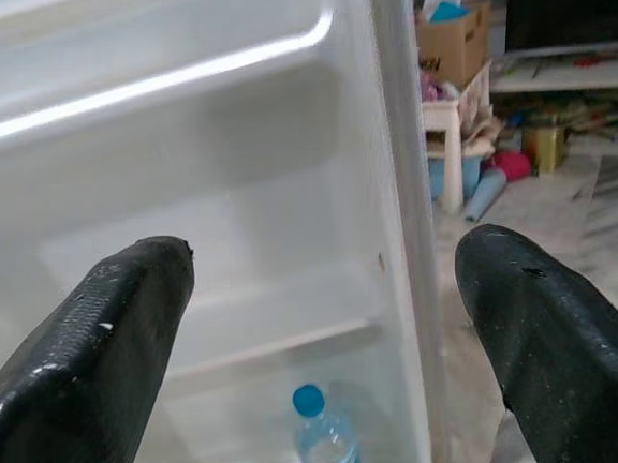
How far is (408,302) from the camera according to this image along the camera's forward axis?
0.324 meters

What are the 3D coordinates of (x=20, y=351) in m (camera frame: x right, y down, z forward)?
(-0.040, 0.017, 0.060)

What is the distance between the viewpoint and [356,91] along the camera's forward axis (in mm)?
238

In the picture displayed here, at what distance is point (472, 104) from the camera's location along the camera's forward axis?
59.45 inches

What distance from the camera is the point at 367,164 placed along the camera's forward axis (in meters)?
0.268

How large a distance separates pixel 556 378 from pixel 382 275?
255 millimetres

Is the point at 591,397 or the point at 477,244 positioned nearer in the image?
the point at 591,397

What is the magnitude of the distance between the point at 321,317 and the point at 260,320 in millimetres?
56

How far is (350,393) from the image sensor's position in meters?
0.445

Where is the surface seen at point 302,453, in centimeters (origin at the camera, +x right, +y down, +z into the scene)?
(-0.8, 24.8, 48.4)

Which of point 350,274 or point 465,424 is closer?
point 350,274

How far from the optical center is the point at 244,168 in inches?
12.96

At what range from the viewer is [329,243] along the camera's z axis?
0.375 metres

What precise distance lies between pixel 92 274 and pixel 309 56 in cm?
19.1

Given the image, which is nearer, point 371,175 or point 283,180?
point 371,175

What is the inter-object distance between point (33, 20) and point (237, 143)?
0.136 metres

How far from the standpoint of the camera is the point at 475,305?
0.302 feet
